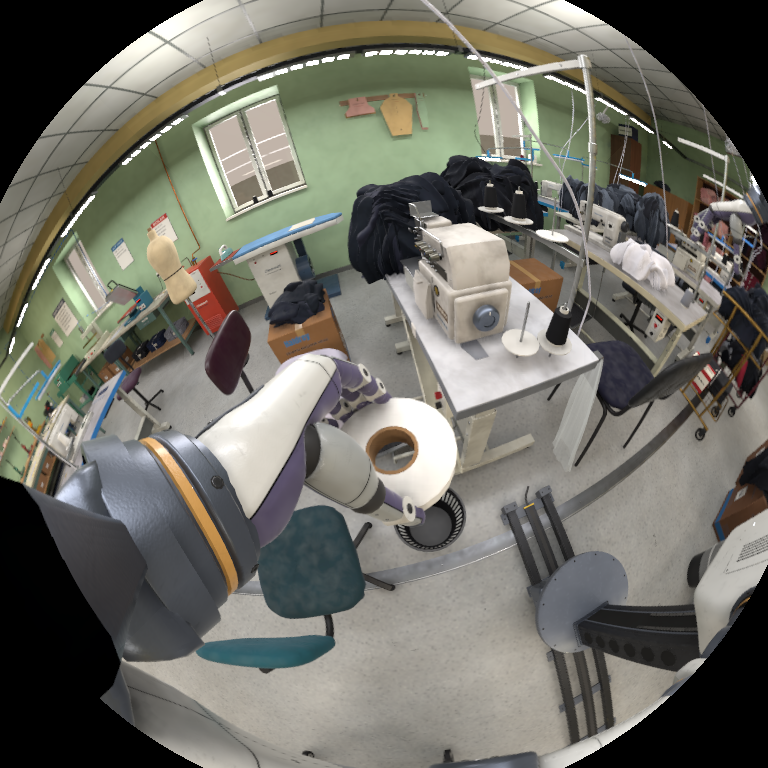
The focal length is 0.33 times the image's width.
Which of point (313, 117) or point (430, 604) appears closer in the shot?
point (430, 604)

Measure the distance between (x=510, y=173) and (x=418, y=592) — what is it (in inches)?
95.74

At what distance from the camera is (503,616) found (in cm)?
72.9

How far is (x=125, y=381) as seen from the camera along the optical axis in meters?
1.836

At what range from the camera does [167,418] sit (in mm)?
2015

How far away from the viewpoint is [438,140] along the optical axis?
203.8 cm

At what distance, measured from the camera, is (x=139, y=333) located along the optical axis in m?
2.815

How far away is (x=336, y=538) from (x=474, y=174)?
2093mm

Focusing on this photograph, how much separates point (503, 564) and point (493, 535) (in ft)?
0.532

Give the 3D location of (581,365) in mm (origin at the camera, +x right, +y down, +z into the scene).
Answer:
(619, -58, 634)

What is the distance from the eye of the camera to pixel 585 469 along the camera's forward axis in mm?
1074

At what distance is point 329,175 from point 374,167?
533mm

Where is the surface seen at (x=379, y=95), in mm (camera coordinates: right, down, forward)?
(-50, -3193, 1512)

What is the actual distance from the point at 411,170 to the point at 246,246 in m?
2.132

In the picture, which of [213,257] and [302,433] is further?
[213,257]

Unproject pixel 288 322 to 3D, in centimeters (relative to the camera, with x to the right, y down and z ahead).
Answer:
(-57.8, -37.3, 144.5)

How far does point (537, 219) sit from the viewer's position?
4.152 feet

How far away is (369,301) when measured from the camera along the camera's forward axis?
251.8 centimetres

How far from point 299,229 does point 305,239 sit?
30.42 inches

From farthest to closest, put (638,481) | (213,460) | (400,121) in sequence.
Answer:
(400,121) > (638,481) > (213,460)

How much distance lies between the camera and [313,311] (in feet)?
4.735

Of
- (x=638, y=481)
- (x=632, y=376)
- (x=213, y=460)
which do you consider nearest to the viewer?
(x=213, y=460)
